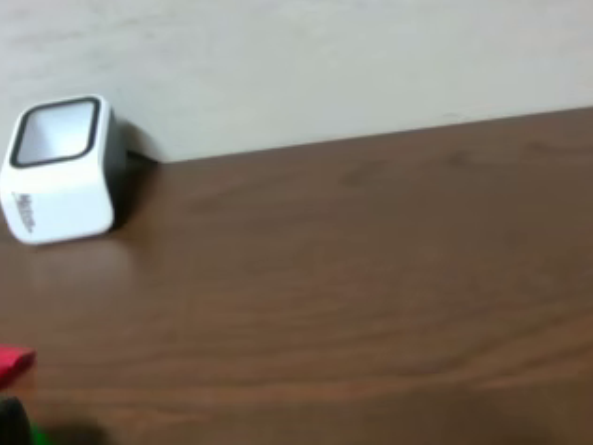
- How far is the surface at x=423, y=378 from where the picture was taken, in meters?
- 0.320 meters
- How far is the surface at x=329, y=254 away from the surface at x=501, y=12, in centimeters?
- 28.7 centimeters
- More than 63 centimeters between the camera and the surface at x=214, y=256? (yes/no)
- no
